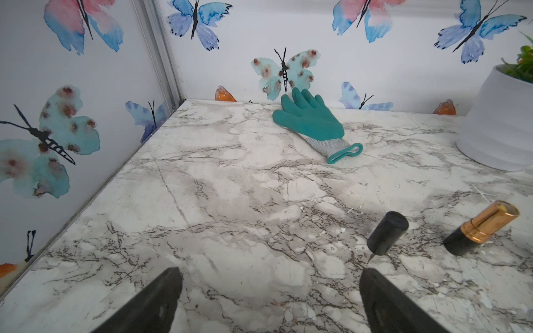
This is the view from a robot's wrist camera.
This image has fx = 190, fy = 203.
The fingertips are 3 in off the work surface.
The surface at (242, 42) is 4 in above the work surface.
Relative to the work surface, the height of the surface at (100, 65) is 4 in.
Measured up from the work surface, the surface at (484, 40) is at 5 in.
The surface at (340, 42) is 4 in above the work surface.
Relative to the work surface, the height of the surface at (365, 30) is 5 in.
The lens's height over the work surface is 7 in.
